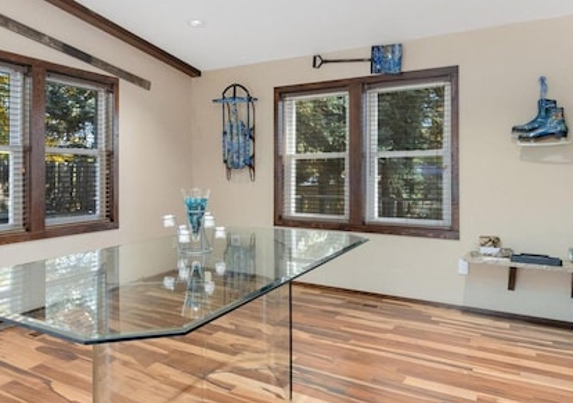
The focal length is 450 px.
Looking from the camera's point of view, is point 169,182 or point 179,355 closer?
point 179,355

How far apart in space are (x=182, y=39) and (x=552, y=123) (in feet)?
10.3

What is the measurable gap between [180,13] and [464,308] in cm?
341

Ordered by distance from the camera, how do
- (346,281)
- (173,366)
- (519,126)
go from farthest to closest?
(346,281) → (519,126) → (173,366)

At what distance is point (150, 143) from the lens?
447cm

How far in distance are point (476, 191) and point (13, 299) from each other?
3516mm

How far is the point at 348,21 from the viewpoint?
149 inches

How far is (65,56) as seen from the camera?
3529 mm

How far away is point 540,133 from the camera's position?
349cm

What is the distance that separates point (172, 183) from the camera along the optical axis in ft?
15.7

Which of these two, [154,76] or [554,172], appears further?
[154,76]

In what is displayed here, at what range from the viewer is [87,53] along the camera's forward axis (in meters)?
3.71

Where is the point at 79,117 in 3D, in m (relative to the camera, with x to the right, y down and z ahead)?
(-1.85, -0.75, 3.77)

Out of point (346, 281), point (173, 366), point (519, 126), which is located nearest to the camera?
point (173, 366)

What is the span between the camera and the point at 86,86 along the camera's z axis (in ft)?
12.4

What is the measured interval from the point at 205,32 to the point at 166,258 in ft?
8.73

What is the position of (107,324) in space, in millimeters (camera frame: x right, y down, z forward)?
(-471, 323, 1120)

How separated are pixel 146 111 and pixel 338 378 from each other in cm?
315

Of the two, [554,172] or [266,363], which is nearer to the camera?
[266,363]

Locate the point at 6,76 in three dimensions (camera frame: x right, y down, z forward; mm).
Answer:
(-2140, -954, 3153)

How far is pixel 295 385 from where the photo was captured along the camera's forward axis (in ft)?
8.05

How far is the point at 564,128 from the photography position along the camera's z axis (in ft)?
11.4

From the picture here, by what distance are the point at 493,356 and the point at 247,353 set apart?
154 cm
